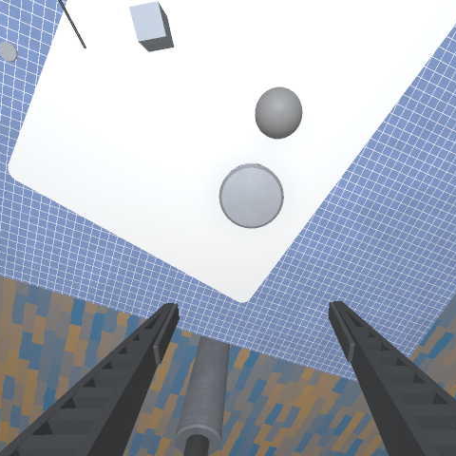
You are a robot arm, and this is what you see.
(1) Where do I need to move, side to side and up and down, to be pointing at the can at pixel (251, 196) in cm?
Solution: left: 0.2 and up: 1.0
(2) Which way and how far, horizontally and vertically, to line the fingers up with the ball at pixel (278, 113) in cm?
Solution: right: 2.9 and up: 10.5
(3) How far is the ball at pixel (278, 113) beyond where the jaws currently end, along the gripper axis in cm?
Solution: 20.2
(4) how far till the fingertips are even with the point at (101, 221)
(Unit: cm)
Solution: 25.3
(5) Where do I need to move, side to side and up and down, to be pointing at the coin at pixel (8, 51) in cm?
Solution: left: 29.1 and up: 17.8
